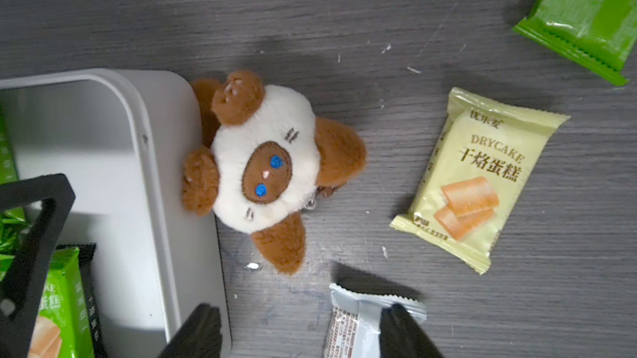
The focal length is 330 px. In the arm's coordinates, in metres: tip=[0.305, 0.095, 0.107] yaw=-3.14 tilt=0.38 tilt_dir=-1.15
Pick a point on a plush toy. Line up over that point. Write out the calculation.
Plush toy: at (265, 161)
Spot straight below the gripper: (339, 203)
Offset right in the image ≈ -0.033 m
Offset up in the image ≈ 0.029 m
Image right, in the arm's axes = (cos(yaw), sin(yaw)) = (cos(-3.14), sin(-3.14)) = (-1.000, -0.002)
Image up, in the arm's axes = (-sin(yaw), cos(yaw)) = (0.002, -1.000)
Move = offset right × image right + offset up × image up = -0.033 × (-1.000, -0.002) + 0.029 × (0.002, -1.000) = (0.033, -0.029) m
Goal = tip + move = (0.305, 0.095) + (0.033, -0.029) = (0.338, 0.066) m
Distance to move = √(0.033² + (-0.029)²) = 0.044 m
Lined up to begin with (within 0.02 m)? 0.044 ≥ 0.02, so no
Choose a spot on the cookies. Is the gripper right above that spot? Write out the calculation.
Cookies: at (478, 182)
Spot straight below the gripper: (339, 203)
Offset right in the image ≈ 0.071 m
Offset up in the image ≈ 0.018 m
Image right, in the arm's axes = (cos(yaw), sin(yaw)) = (cos(-3.14), sin(-3.14)) = (-1.000, -0.002)
Image up, in the arm's axes = (-sin(yaw), cos(yaw)) = (0.002, -1.000)
Move = offset right × image right + offset up × image up = 0.071 × (-1.000, -0.002) + 0.018 × (0.002, -1.000) = (-0.071, -0.018) m
Goal = tip + move = (0.305, 0.095) + (-0.071, -0.018) = (0.234, 0.077) m
Distance to move = √((-0.071)² + (-0.018)²) = 0.073 m
Lined up (within 0.02 m)? 0.073 ≥ 0.02, so no
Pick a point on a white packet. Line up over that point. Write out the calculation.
White packet: at (353, 347)
Spot straight below the gripper: (339, 203)
Offset right in the image ≈ 0.010 m
Offset up in the image ≈ -0.075 m
Image right, in the arm's axes = (cos(yaw), sin(yaw)) = (cos(-3.14), sin(-3.14)) = (-1.000, -0.002)
Image up, in the arm's axes = (-sin(yaw), cos(yaw)) = (0.002, -1.000)
Move = offset right × image right + offset up × image up = 0.010 × (-1.000, -0.002) + (-0.075) × (0.002, -1.000) = (-0.010, 0.075) m
Goal = tip + move = (0.305, 0.095) + (-0.010, 0.075) = (0.295, 0.170) m
Distance to move = √((-0.010)² + 0.075²) = 0.076 m
Lined up to begin with (within 0.02 m)? 0.076 ≥ 0.02, so no
